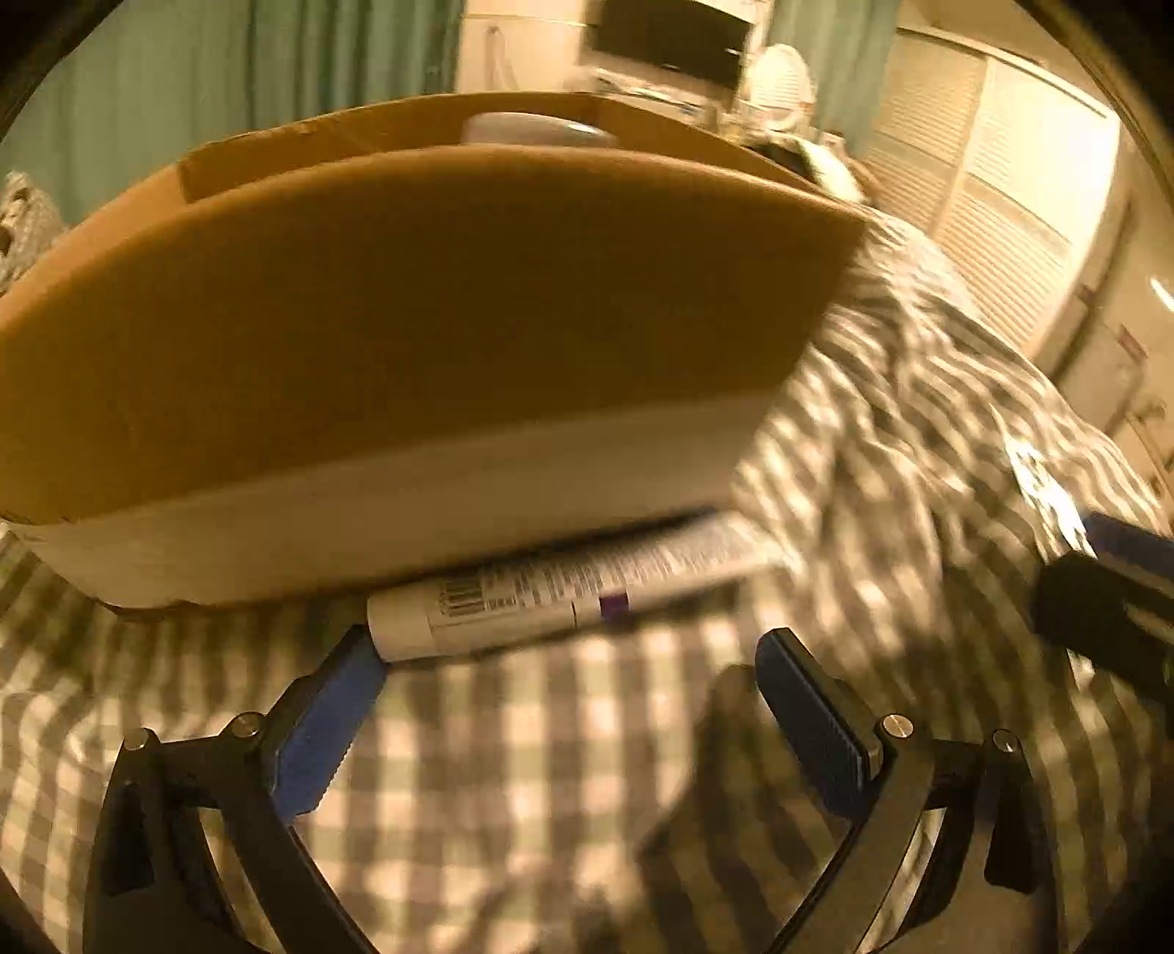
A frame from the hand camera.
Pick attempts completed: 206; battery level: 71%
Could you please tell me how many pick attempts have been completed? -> 206 pick attempts have been completed.
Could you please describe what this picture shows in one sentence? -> A gripper with two open fingers is positioned over a checked cloth, facing a white tube that lies against a cardboard box in a room with curtains and a fan.
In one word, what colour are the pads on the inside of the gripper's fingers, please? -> Blue
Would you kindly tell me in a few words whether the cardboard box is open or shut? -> Open at the top
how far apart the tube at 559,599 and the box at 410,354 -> They're about 7.2 cm apart.
